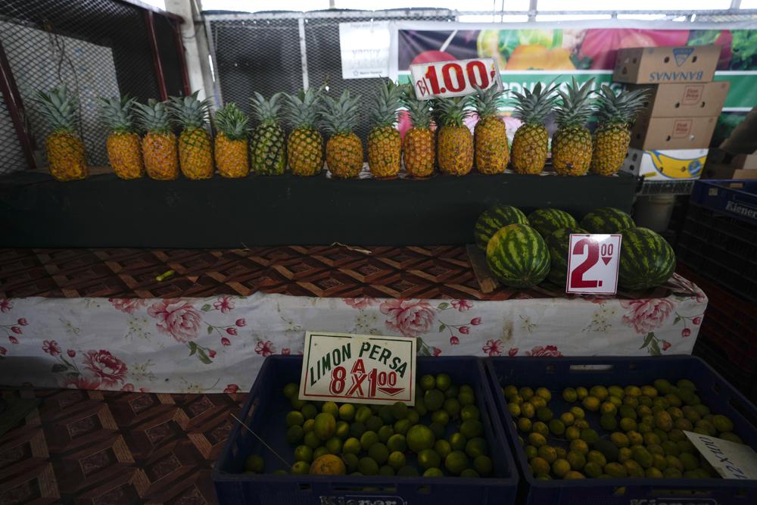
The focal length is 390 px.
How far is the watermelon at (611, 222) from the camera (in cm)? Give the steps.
Endpoints: (579, 222), (634, 223)
Physical size ≈ 28.0 cm
Apparent size = √((634 − 579)² + (223 − 222)²) = 55 px
Depth = focal length × physical size ÷ apparent size = 390 × 28.0 ÷ 55 = 198.5 cm
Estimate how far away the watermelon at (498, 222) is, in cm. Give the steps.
Endpoints: (475, 241), (524, 213)
Physical size ≈ 29.5 cm
Apparent size = √((524 − 475)² + (241 − 213)²) = 56 px
Depth = focal length × physical size ÷ apparent size = 390 × 29.5 ÷ 56 = 205.4 cm
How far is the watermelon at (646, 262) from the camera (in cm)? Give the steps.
Endpoints: (643, 227), (643, 291)
Physical size ≈ 28.8 cm
Apparent size = 291 − 227 = 64 px
Depth = focal length × physical size ÷ apparent size = 390 × 28.8 ÷ 64 = 175.5 cm
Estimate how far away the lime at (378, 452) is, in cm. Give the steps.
Endpoints: (370, 446), (387, 459)
Physical size ≈ 7.8 cm
Apparent size = √((387 − 370)² + (459 − 446)²) = 21 px
Depth = focal length × physical size ÷ apparent size = 390 × 7.8 ÷ 21 = 144.9 cm
